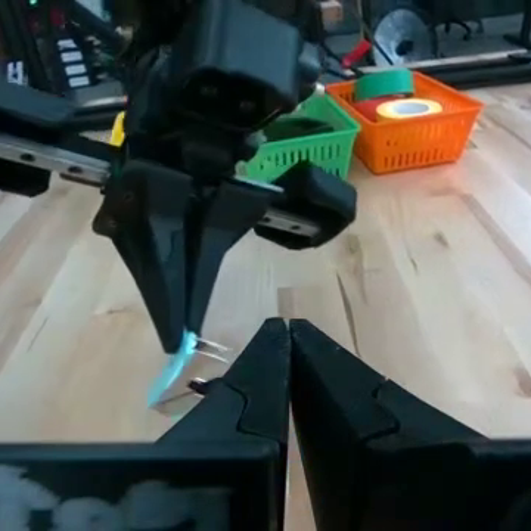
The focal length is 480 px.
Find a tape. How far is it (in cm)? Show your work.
Position in the image: (393, 81)
Edge pixels: (356, 87), (412, 82)
Span in pixels = sqrt((412 - 356)**2 + (87 - 82)**2) = 56 px
True span ~ 5.6 cm
Distance from the camera = focal length * true span / span in pixels = 480 * 5.6 / 56 = 48.0 cm
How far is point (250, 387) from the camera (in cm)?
7.3
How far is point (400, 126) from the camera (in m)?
0.428
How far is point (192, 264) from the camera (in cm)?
19.5
